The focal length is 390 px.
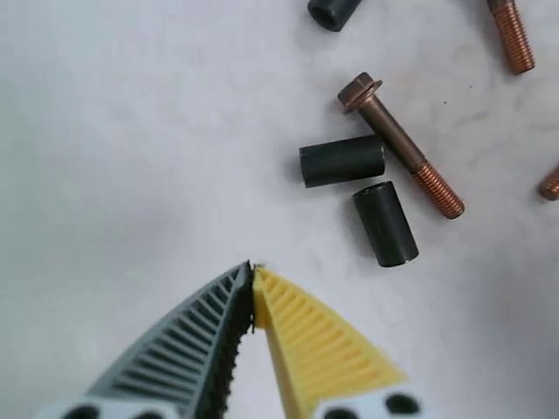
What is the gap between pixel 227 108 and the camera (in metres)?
0.181

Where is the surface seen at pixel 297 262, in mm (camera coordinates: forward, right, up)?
(183, 8, -23)

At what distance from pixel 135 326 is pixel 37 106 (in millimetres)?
114

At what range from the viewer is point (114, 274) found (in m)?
0.188

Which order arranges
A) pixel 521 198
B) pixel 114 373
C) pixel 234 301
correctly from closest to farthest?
1. pixel 114 373
2. pixel 234 301
3. pixel 521 198

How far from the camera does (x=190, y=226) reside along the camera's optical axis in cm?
18.5

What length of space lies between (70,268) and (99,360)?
0.153ft

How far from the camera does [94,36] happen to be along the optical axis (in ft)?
0.605

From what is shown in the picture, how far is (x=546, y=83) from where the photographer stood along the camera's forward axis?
0.558 ft

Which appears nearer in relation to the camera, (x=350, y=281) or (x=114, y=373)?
(x=114, y=373)

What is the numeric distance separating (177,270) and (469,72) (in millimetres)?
158

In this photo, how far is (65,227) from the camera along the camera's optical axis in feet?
0.620

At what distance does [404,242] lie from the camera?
0.550 ft

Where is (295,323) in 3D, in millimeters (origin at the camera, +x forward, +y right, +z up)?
(104, 4, -29)

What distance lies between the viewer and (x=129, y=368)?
8.5 cm

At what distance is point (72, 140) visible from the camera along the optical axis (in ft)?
0.613

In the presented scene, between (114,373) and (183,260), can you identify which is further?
(183,260)

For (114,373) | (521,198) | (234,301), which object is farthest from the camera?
(521,198)

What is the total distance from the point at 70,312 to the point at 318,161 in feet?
0.453

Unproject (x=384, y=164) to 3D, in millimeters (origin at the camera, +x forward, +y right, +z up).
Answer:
(168, 44, 20)

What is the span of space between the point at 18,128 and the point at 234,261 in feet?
0.397

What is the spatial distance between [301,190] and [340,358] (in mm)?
101

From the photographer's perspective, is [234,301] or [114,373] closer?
[114,373]
